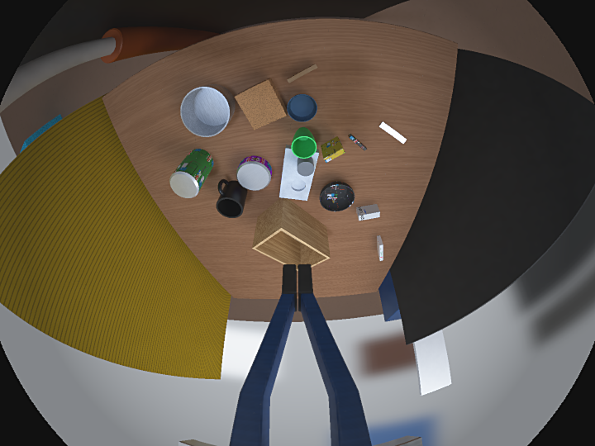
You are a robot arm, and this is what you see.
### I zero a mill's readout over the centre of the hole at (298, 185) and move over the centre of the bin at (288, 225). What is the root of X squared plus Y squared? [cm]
15.6

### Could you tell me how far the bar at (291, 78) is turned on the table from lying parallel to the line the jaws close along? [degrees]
32

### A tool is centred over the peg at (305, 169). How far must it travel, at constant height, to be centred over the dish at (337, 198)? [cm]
13.2

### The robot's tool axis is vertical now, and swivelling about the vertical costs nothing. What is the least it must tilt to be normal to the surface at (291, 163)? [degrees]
0

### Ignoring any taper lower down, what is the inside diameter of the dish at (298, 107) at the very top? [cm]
5.6

